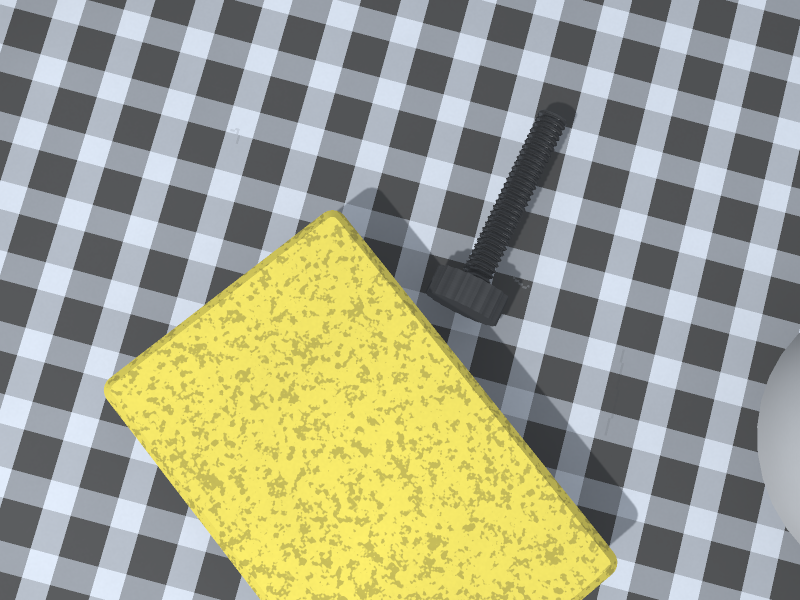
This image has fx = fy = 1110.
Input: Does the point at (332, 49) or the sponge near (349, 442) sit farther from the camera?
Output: The point at (332, 49)
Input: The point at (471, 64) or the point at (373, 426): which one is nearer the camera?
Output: The point at (373, 426)
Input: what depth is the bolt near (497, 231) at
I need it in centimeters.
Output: 27.3 cm
